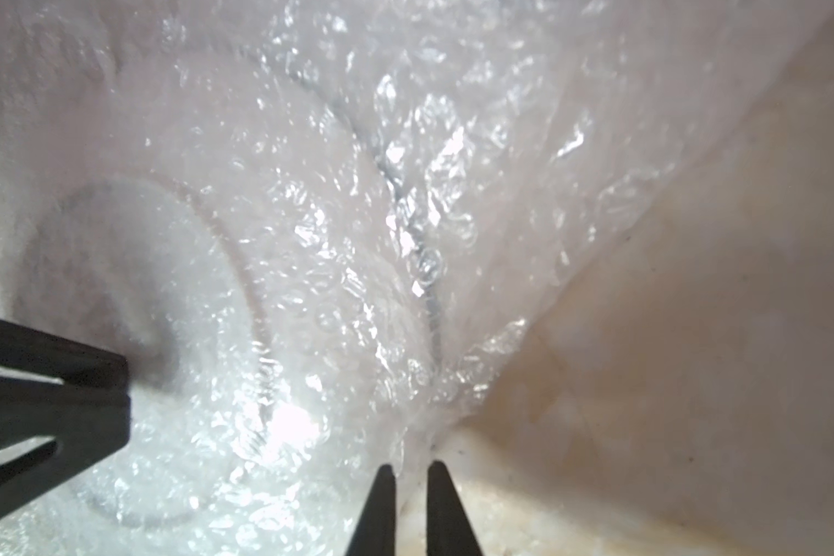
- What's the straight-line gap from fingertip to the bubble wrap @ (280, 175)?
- The gap is 92 mm.
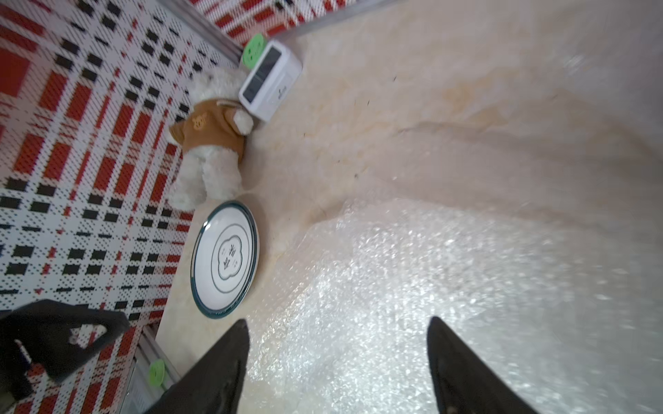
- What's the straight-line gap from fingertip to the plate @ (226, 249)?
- The gap is 423 mm.
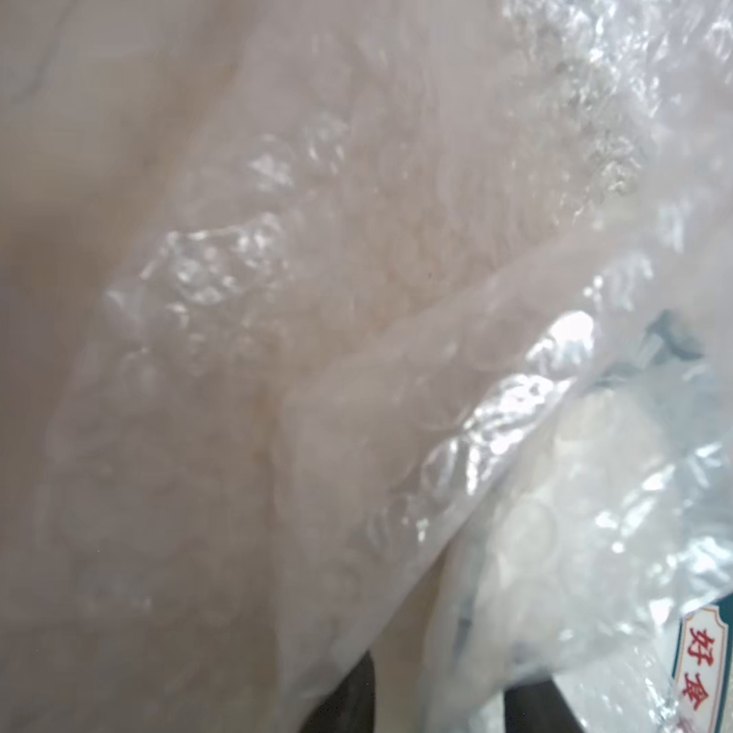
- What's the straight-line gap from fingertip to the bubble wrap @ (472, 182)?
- The gap is 108 mm.
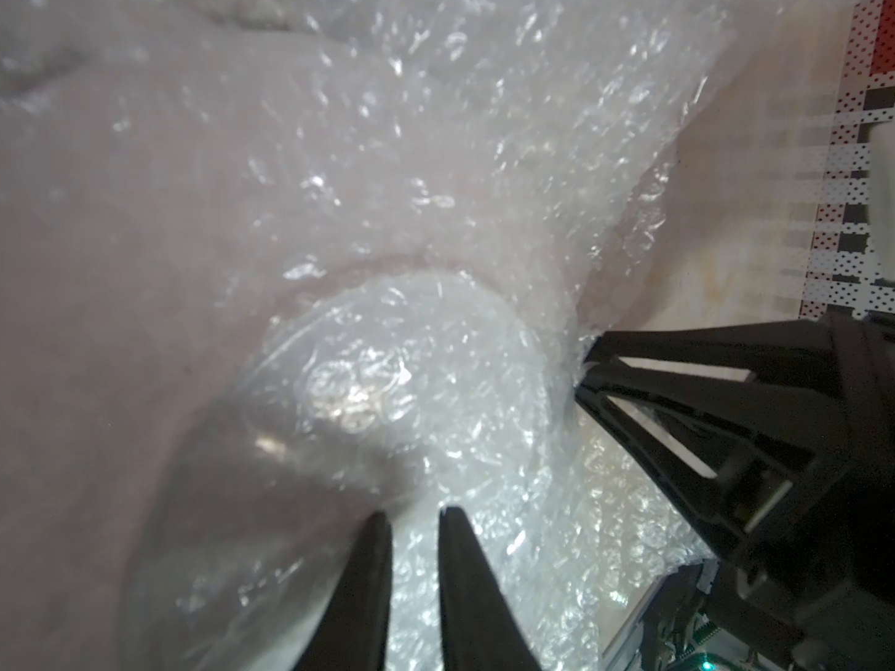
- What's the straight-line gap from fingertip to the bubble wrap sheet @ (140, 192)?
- The gap is 84 mm.
